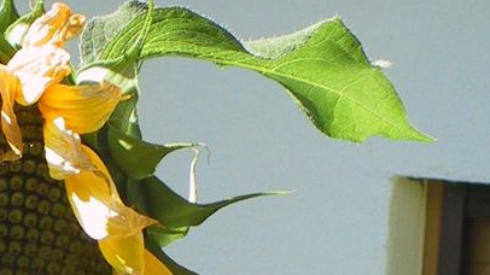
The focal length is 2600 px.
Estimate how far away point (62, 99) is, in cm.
101.7
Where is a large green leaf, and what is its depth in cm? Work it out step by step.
Location: (276, 58)
Edge pixels: (92, 19), (427, 138)
Size in the image = √((427 - 92)² + (138 - 19)²) = 356 px
Physical size ≈ 14.5 cm
Depth = focal length · physical size / size in the image = 2600 · 14.5 / 356 = 105.9 cm
